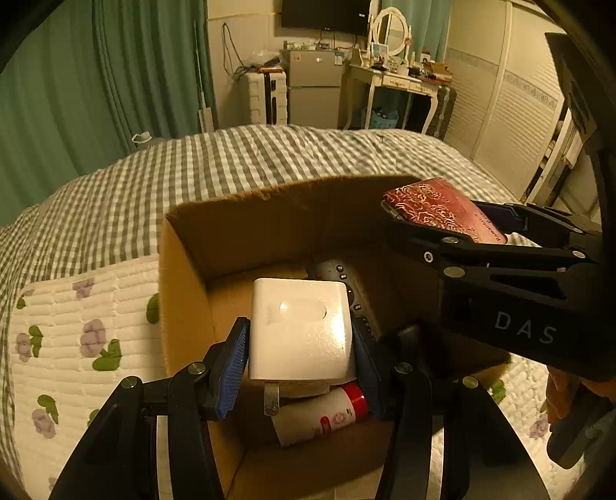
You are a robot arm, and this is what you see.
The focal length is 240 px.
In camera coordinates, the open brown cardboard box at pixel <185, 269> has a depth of 16.4 cm.
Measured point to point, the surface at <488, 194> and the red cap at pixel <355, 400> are 39.6 cm apart.
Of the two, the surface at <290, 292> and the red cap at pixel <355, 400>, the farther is the red cap at pixel <355, 400>.
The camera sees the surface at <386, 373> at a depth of 7.6 cm.
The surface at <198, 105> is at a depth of 155.1 cm.
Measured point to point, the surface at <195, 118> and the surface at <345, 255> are 208.7 cm apart.
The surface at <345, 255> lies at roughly 25.9 cm from the camera.
